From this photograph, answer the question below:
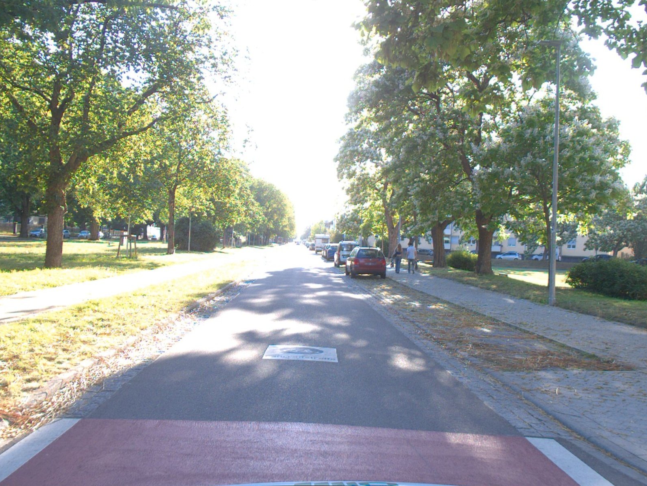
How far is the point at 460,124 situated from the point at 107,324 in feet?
65.2

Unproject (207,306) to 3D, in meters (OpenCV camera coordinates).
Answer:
(-2.73, 1.43, 15.37)

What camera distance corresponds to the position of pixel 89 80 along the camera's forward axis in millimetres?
18302

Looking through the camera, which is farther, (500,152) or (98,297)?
(500,152)

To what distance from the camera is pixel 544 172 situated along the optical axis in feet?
72.0

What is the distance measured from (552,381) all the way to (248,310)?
815 centimetres

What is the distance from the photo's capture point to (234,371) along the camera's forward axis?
24.5 feet

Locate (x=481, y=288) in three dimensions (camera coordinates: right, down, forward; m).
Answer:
(5.99, 1.65, 24.86)

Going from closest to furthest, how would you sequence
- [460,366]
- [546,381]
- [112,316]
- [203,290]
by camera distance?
[546,381], [460,366], [112,316], [203,290]

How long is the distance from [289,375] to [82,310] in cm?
615

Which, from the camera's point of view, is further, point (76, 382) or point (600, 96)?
point (600, 96)

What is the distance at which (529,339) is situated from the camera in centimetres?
1153

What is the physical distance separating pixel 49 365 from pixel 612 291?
62.2ft

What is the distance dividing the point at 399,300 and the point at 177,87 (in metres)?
9.14

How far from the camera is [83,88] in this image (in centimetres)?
1790

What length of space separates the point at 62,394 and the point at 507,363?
226 inches

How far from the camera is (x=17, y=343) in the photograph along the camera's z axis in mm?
7880

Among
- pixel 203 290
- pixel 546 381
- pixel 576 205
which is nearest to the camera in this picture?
pixel 546 381

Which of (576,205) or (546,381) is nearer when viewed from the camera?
(546,381)

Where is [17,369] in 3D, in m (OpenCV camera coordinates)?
(-3.17, 1.25, 6.73)

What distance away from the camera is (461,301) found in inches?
763

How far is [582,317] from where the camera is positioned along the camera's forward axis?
15.2 m

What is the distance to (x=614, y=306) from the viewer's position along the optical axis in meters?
16.2
